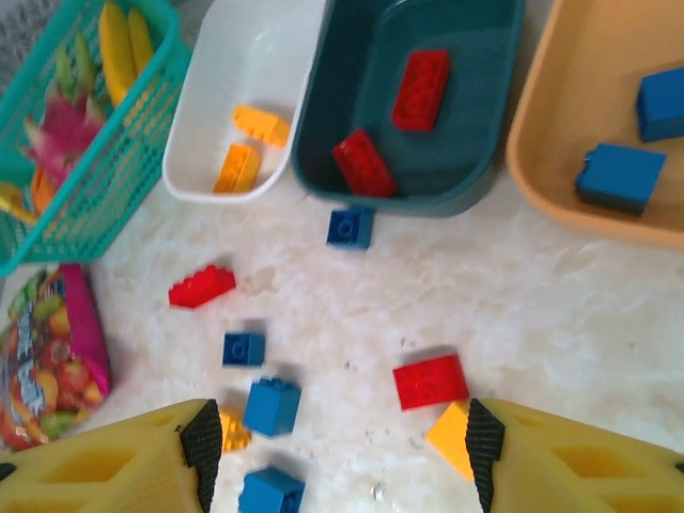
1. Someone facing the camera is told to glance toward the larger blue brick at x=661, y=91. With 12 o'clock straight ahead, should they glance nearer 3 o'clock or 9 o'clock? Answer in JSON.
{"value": "9 o'clock"}
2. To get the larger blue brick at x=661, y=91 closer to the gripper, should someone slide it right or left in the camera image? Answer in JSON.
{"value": "left"}
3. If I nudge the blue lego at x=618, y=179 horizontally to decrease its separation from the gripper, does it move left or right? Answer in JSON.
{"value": "left"}
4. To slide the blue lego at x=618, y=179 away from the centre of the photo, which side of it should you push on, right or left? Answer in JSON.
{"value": "left"}
